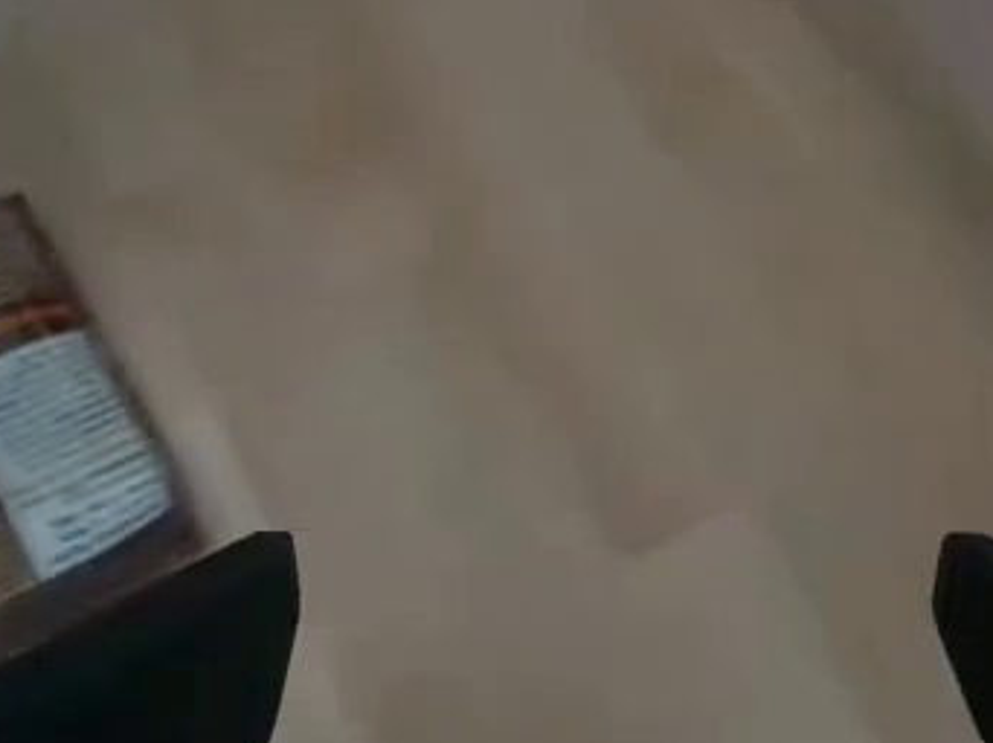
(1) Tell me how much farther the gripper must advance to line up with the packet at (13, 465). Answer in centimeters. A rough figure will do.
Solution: Approximately 14 centimetres.
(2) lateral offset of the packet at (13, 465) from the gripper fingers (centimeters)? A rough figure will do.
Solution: From here, 15 centimetres to the left.
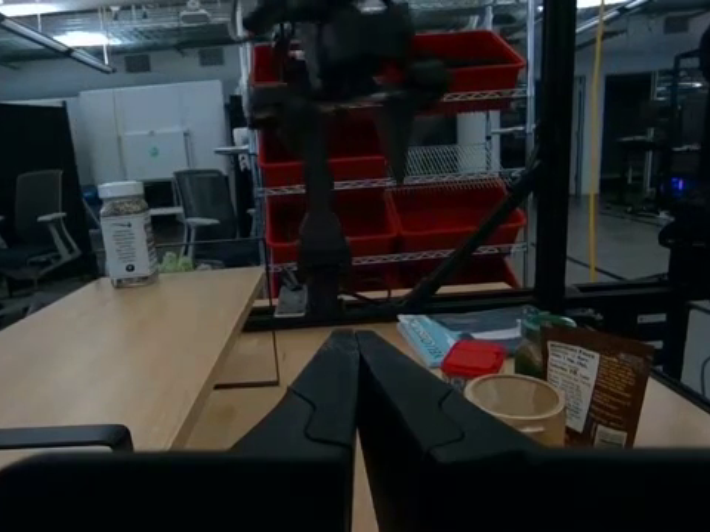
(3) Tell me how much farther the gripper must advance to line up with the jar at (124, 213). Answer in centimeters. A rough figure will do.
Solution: Approximately 37 centimetres.
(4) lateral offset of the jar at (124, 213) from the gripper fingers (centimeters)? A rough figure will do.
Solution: From here, 20 centimetres to the left.
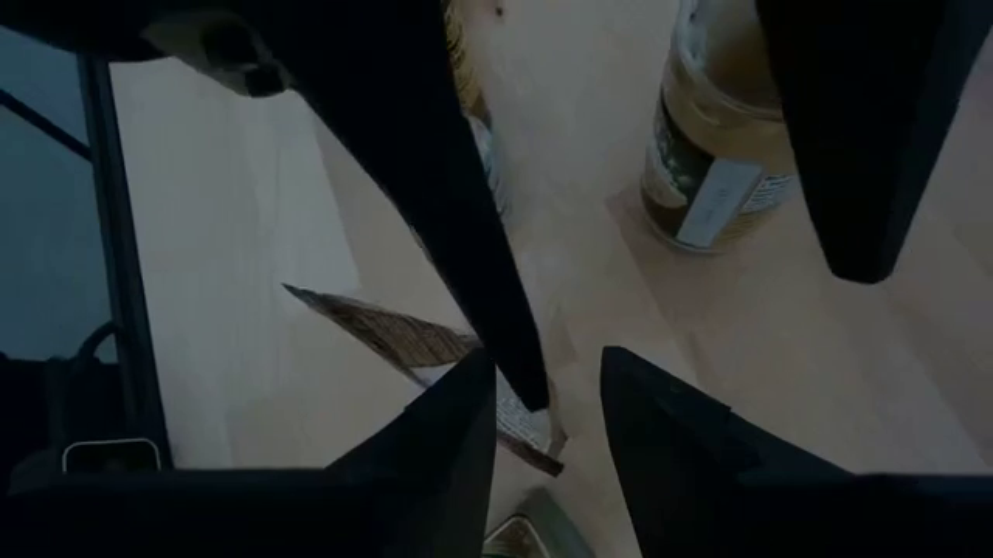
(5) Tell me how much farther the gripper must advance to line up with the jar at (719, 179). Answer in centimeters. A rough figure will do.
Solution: Approximately 7 centimetres.
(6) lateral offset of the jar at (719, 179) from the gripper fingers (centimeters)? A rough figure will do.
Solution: From here, 6 centimetres to the right.
